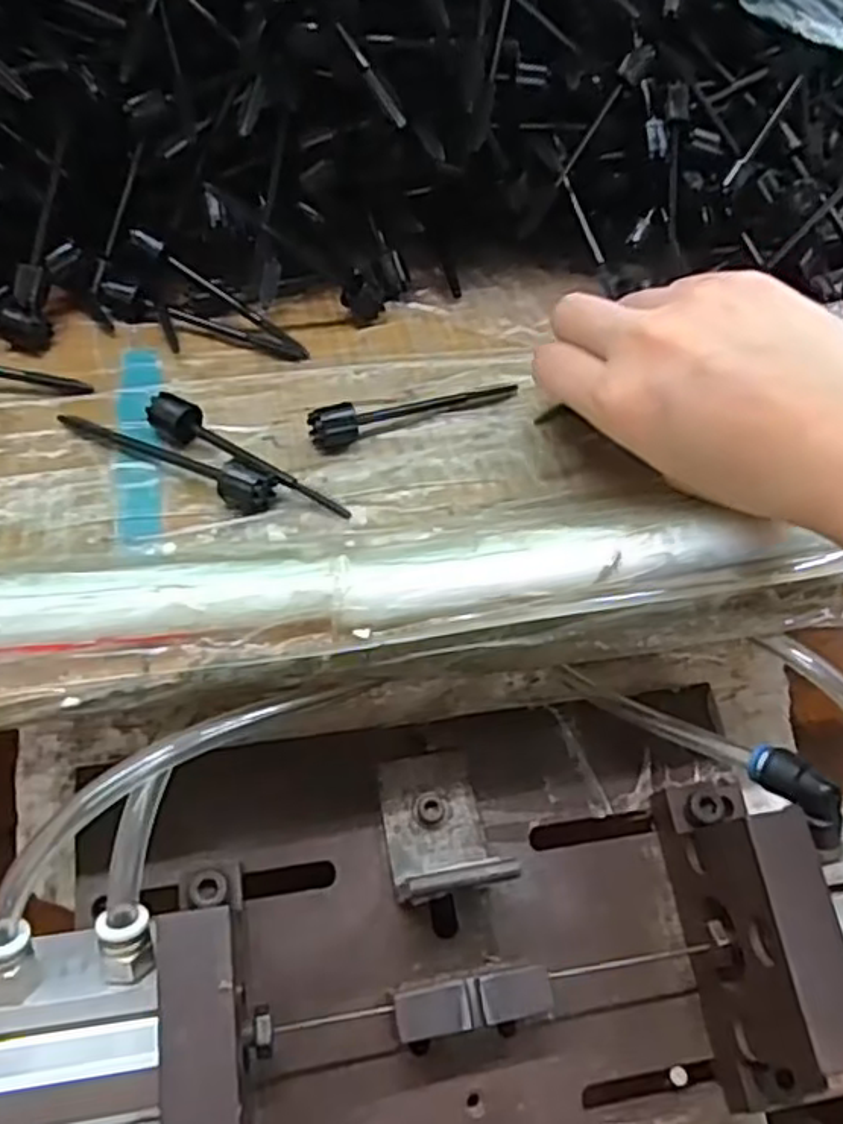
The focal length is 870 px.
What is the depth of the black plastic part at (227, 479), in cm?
30.3
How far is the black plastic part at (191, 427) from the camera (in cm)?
30.3
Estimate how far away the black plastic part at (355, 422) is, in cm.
33.4
